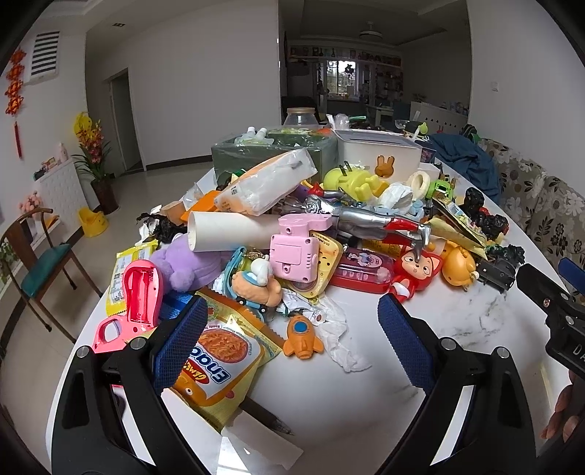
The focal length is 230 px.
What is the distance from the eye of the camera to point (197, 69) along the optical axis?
85.82 inches

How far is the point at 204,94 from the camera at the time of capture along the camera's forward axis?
2.43 meters

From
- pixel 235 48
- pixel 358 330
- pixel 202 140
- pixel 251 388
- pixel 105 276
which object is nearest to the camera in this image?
pixel 251 388

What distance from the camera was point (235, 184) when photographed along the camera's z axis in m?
0.22

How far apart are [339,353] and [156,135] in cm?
369.6

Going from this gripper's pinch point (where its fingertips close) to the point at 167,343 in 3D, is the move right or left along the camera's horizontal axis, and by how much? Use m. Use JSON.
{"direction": "left", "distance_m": 0.046}

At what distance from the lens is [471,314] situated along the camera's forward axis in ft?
0.63

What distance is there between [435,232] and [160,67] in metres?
3.62

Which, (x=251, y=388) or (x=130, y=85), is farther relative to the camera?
(x=130, y=85)

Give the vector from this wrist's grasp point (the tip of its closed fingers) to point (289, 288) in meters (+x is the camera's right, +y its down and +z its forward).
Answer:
(-0.004, 0.016, 0.093)

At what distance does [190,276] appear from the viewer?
205 mm

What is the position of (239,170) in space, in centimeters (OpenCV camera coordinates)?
(-10.5, -13.2, 41.7)

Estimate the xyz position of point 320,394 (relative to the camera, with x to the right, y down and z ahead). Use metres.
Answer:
(0.022, 0.127, 0.148)

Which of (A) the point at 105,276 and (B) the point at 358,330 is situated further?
(A) the point at 105,276

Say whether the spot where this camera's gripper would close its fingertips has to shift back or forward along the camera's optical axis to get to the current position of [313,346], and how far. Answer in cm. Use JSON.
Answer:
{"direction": "forward", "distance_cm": 4.6}

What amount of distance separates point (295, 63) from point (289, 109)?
4.36 metres

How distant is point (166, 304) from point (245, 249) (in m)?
0.10

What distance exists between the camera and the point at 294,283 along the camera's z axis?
0.22 metres

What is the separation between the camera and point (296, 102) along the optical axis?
9.341ft

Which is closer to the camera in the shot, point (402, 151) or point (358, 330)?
point (358, 330)

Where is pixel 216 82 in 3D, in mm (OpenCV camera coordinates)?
(-1024, -2064, 2349)

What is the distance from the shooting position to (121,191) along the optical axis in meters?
2.46

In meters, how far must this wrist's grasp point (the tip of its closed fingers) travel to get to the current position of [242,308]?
0.07

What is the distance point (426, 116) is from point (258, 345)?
3690 millimetres

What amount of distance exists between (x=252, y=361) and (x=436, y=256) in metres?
0.23

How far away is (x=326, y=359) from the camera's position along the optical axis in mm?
176

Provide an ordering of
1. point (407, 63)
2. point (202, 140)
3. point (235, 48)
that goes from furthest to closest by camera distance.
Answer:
point (407, 63) → point (202, 140) → point (235, 48)
